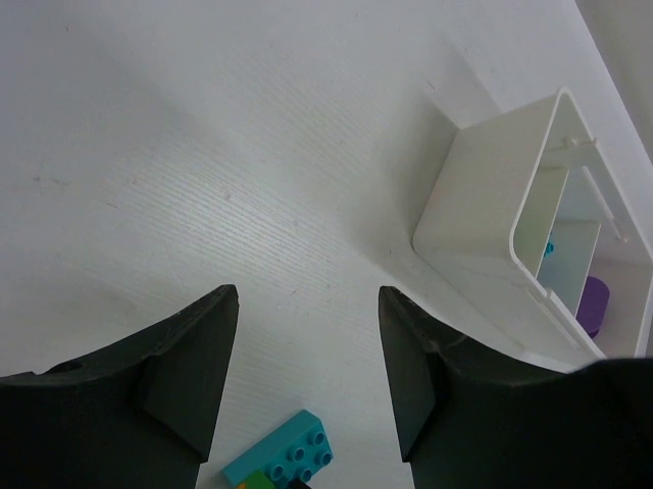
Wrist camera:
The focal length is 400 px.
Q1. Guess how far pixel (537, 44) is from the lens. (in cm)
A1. Pixel (537, 44) sits about 43.6 cm away.

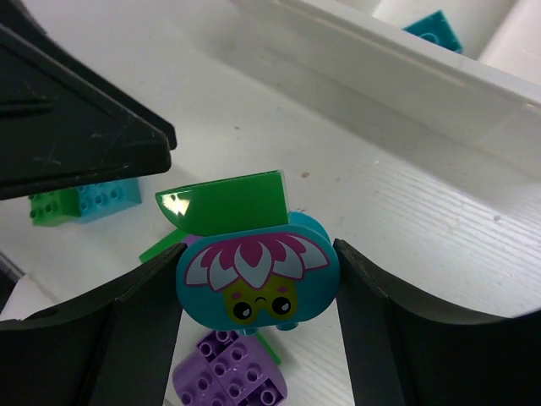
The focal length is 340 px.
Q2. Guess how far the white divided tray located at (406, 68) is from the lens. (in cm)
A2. The white divided tray located at (406, 68) sits about 16.8 cm away.

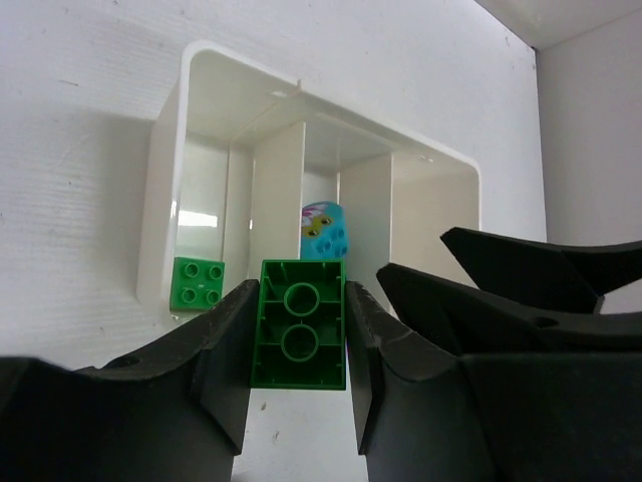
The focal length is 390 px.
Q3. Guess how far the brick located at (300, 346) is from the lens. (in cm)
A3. The brick located at (300, 346) sits about 13.6 cm away.

